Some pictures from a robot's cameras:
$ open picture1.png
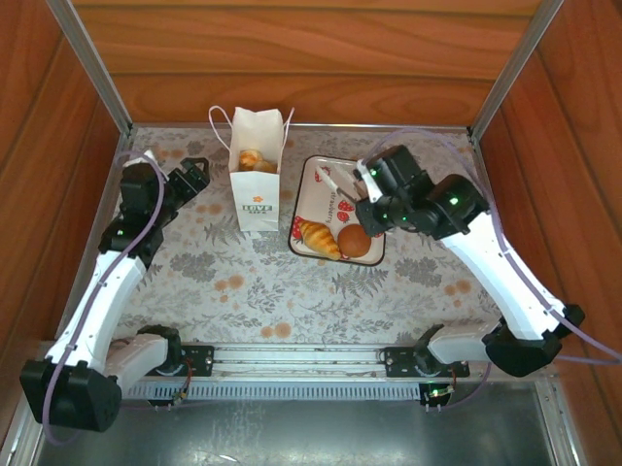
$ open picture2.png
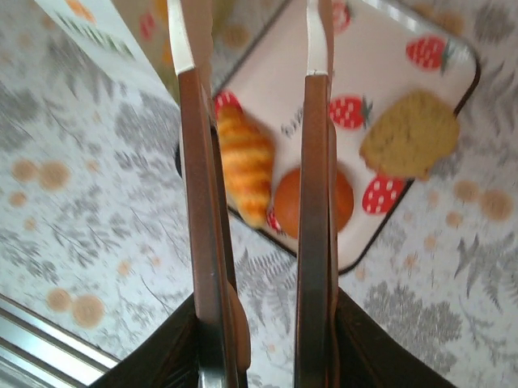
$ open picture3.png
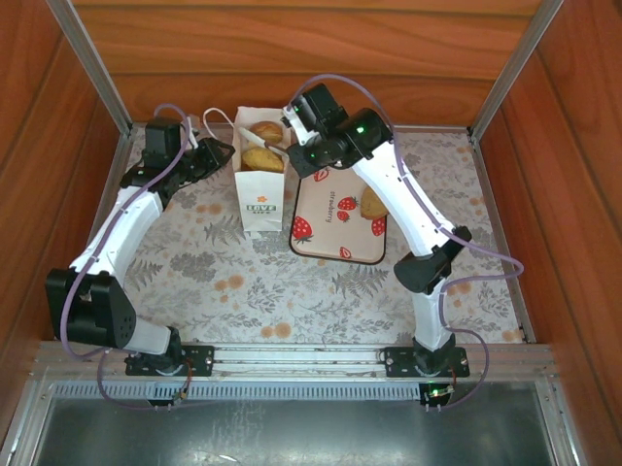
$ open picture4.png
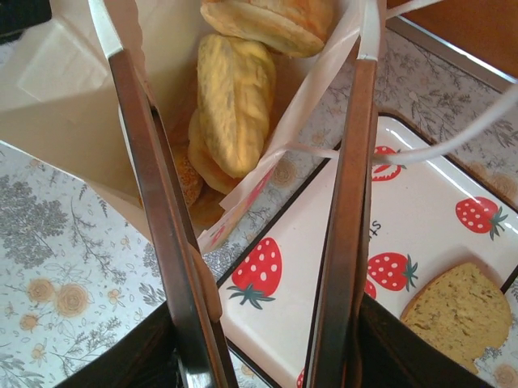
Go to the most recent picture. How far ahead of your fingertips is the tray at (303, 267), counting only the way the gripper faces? About 9.3 inches
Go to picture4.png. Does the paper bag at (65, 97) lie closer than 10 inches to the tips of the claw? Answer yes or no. Yes
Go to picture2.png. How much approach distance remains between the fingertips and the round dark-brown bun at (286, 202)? About 9.5 inches
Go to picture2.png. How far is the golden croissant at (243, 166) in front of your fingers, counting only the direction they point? About 10.1 inches
